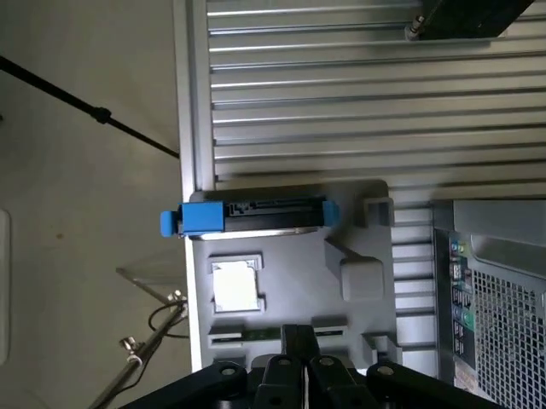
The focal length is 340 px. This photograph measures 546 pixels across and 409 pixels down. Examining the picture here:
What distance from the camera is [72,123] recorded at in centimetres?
122.1

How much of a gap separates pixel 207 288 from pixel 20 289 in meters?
1.239

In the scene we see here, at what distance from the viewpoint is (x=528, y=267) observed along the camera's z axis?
24.0 centimetres

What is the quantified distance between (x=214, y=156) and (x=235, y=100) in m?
0.065

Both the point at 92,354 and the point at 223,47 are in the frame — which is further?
the point at 92,354

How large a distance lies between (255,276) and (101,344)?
1146 mm

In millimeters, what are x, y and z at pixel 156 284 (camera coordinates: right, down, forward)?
(-421, 276, 1216)

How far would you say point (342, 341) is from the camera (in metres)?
0.364

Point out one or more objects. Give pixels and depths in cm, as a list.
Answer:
- grey holder plate (290, 281): 36.6 cm
- disk (256, 215): 21.8 cm
- small square chip (235, 285): 35.5 cm

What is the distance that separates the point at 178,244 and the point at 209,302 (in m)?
0.888

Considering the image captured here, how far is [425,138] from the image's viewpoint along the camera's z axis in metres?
0.371

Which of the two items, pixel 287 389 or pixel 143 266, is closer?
pixel 287 389

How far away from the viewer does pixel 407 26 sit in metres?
0.356

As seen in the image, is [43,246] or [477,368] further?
[43,246]

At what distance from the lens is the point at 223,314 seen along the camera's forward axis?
363 millimetres

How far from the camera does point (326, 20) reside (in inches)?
14.52

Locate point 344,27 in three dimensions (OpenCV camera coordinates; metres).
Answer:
(0.080, -0.201, 0.370)

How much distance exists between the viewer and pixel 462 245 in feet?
1.067
